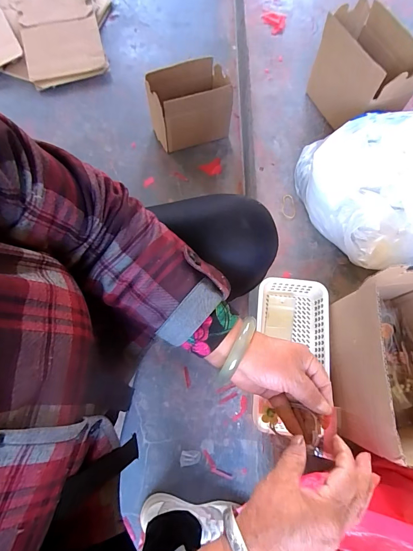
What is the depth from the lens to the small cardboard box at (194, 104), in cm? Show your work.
Edge pixels: (149, 113), (233, 91)
Actual size parallel to the image plane ≈ 24.0 cm
Apparent size = √((233 - 149)² + (113 - 91)²) = 87 px
Focal length ≈ 320 px
Distance from the camera = focal length × actual size / apparent size = 320 × 24.0 / 87 = 88.3 cm
